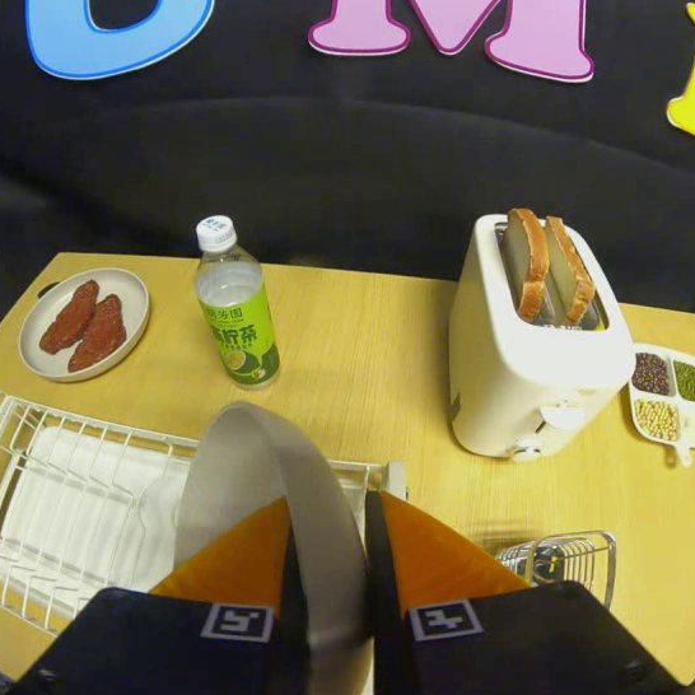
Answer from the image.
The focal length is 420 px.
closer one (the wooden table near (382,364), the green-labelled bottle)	green-labelled bottle
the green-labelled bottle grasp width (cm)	5.4
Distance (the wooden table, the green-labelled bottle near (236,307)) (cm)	19.4
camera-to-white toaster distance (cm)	27.0
